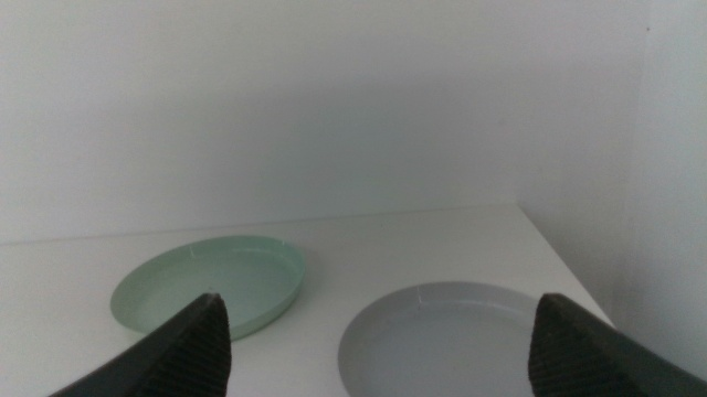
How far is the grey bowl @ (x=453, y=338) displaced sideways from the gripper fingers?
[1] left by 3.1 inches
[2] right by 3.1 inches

2

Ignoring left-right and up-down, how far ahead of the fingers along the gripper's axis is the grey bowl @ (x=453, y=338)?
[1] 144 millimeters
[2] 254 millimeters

2

